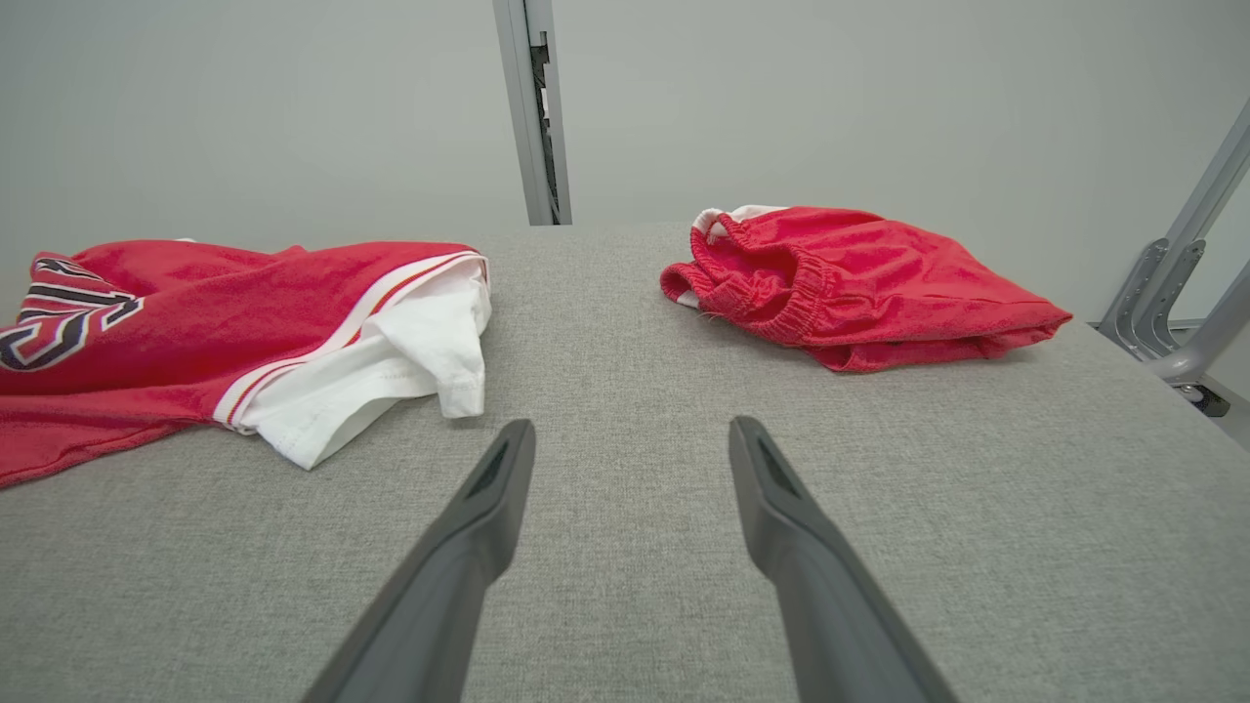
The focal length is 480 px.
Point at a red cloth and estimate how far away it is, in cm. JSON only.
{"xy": [853, 286], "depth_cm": 23.0}
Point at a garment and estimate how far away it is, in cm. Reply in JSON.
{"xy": [171, 335], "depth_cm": 20.9}
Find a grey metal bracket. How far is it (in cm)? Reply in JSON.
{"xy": [1117, 313], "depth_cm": 75.2}
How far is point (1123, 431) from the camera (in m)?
0.220
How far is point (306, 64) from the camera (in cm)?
47.8
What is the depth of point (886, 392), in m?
0.234
